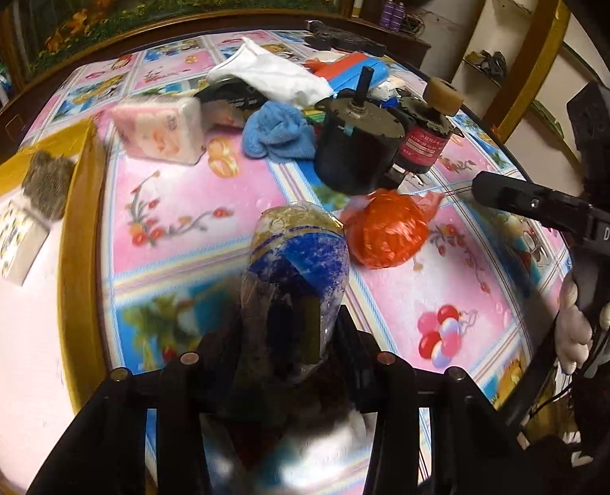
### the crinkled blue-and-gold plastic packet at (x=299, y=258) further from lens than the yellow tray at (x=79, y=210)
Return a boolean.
False

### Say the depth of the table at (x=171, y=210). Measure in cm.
15.0

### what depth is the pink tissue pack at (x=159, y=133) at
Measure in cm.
14.2

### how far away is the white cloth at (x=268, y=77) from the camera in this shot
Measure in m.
0.170

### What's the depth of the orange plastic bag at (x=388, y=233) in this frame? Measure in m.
0.113

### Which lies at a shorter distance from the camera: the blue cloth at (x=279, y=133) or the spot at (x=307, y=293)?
spot at (x=307, y=293)

